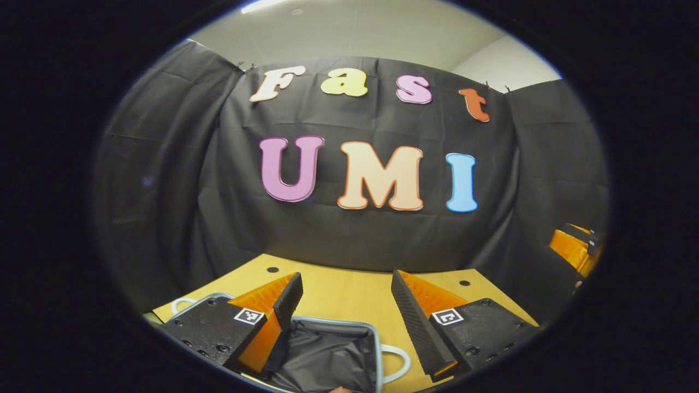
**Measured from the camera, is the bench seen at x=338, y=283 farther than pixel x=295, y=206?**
No.

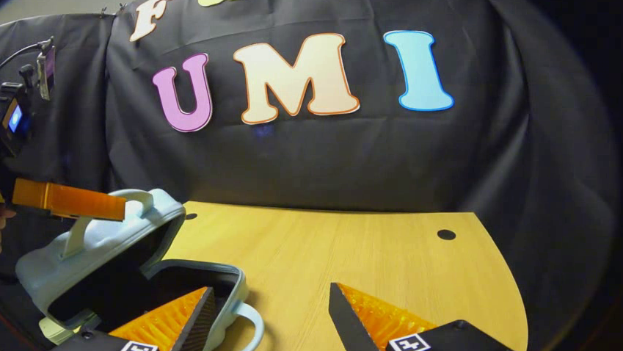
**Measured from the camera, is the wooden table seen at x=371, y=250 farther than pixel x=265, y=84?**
No.

